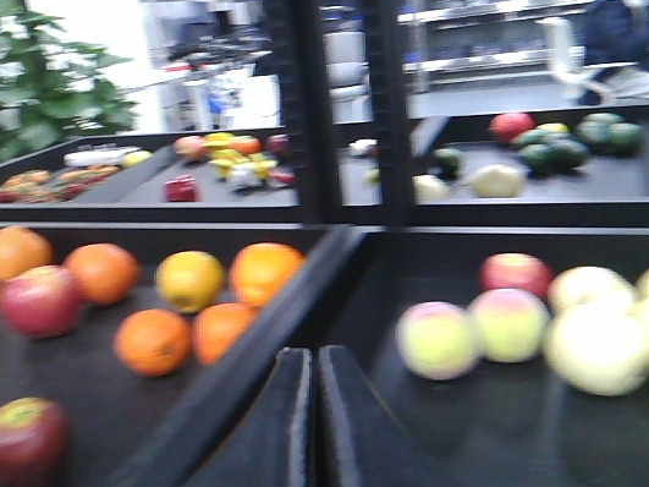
Guess how far the pinker apple at <38, 301> is from the lens. (Unit: m)
Answer: About 0.765 m.
How far off is point <394, 109> from whoever took this picture, in m?
Answer: I'd say 0.815 m.
Of the divider at <234, 372> and point <256, 267>, which has the smaller depth?
Answer: The divider at <234, 372> sits closer.
quick check: point <315, 453> or point <144, 301> closer to cam?
Answer: Point <315, 453>, I think.
